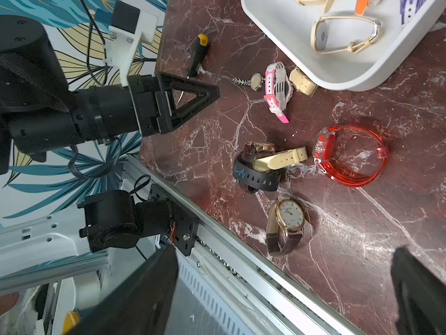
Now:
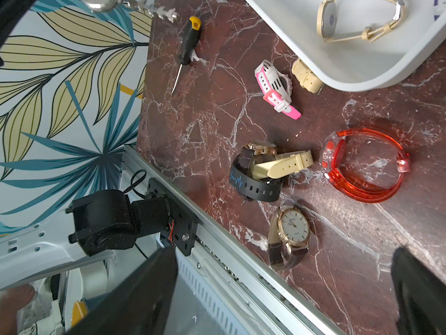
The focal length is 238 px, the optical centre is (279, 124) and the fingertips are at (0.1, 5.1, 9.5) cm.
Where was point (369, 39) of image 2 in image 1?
[354, 52]
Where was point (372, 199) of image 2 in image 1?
[358, 185]
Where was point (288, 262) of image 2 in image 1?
[284, 249]
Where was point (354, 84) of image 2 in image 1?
[340, 83]
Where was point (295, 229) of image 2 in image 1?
[291, 216]
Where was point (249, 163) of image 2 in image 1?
[251, 158]
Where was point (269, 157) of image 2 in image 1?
[268, 153]
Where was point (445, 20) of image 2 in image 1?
[407, 31]
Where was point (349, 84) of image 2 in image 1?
[336, 84]
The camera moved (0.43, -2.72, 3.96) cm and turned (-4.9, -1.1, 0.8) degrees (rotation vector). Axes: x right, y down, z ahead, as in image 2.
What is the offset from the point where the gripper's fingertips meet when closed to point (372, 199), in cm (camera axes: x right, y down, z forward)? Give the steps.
Same point in image 1: (358, 185)
Lens distortion: small
With the camera's turn undone = (358, 185) rotated by (4.9, 1.1, -0.8) degrees = (362, 163)
Disparity in y = 163 − 199 = -36 px
Pixels from centre = 163 − 124 = 39 px
Depth = (focal length × move down − pixels from centre × move ahead) ÷ disparity = (238 × (-2.72) − 39 × 3.96) ÷ (-36) = (-647.36 − 154.44) ÷ (-36) = -801.8 ÷ (-36) = 22.3 cm
Right of the camera ≈ 8.8 cm
Down from the camera ≈ 6.6 cm
Offset = (right, down, depth) − fingertips = (8.8, 6.6, 22.3) − (0.1, 5.1, 9.5) = (8.7, 1.5, 12.8) cm
If I closed now, would that point be between the fingertips? no
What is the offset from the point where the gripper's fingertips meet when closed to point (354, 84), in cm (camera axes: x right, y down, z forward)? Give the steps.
Same point in image 1: (340, 83)
Lens distortion: small, but non-square pixels can throw off triangulation
Depth ≈ 18.1 cm
Right of the camera ≈ 5.7 cm
Down from the camera ≈ -2.8 cm
Offset = (right, down, depth) − fingertips = (5.7, -2.8, 18.1) − (0.1, 5.1, 9.5) = (5.6, -7.9, 8.6) cm
If I closed now, would that point be between the fingertips? no
